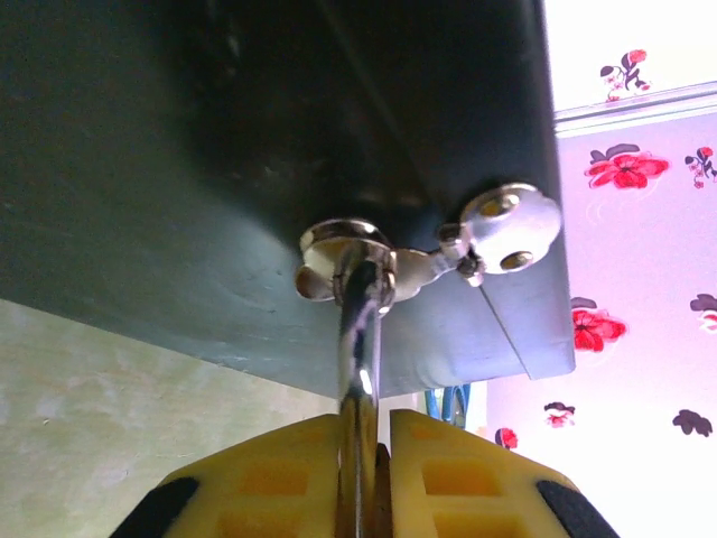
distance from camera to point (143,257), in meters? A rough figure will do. 0.10 meters
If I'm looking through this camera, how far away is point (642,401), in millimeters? 622 millimeters
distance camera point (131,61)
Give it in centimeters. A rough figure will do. 5 centimeters
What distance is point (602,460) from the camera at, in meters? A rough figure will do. 0.62 meters
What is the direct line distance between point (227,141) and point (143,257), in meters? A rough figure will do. 0.04 meters
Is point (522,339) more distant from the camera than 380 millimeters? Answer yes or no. no
